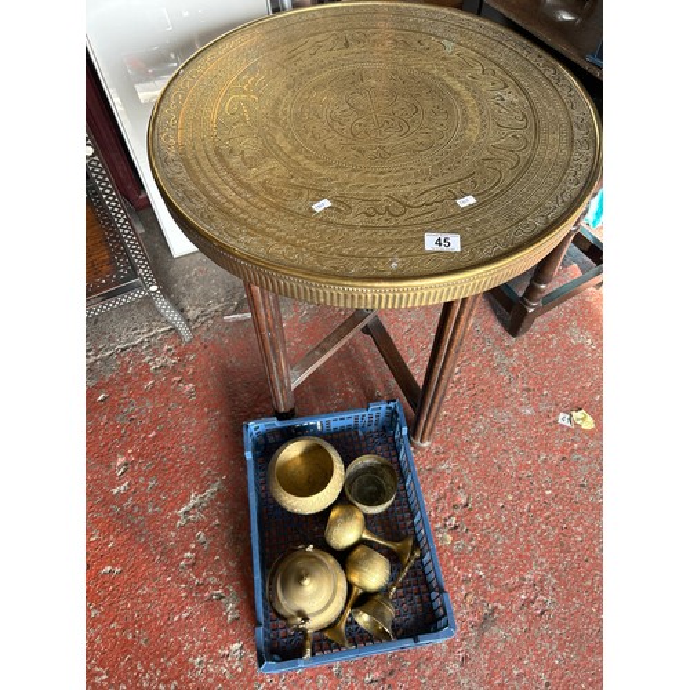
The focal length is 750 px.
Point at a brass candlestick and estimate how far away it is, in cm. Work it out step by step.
Pixel: (360, 581)
Edge pixels: (334, 641), (374, 551)
Span in pixels = √((374 - 334)² + (641 - 551)²) = 98 px
Physical span ≈ 14.6 cm
Distance = focal length × physical span / span in pixels = 750 × 14.6 / 98 = 111.7 cm
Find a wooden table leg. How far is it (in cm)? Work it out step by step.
Pixel: (442, 365)
Edge pixels: (417, 445), (464, 298)
Span in pixels = √((464 - 417)² + (445 - 298)²) = 154 px
Physical span ≈ 22.5 cm
Distance = focal length × physical span / span in pixels = 750 × 22.5 / 154 = 109.6 cm
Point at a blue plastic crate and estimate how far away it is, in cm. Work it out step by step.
Pixel: (305, 530)
Edge pixels: (324, 414), (363, 654)
Span in pixels = √((363 - 324)² + (654 - 414)²) = 243 px
Physical span ≈ 39.9 cm
Distance = focal length × physical span / span in pixels = 750 × 39.9 / 243 = 123.1 cm
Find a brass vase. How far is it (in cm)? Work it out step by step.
Pixel: (305, 475)
Edge pixels: (282, 505), (330, 445)
Span in pixels = √((330 - 282)² + (505 - 445)²) = 77 px
Physical span ≈ 12.3 cm
Distance = focal length × physical span / span in pixels = 750 × 12.3 / 77 = 119.8 cm
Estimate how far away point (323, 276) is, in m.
0.879
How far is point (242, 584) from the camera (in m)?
1.211
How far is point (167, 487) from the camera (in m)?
1.305
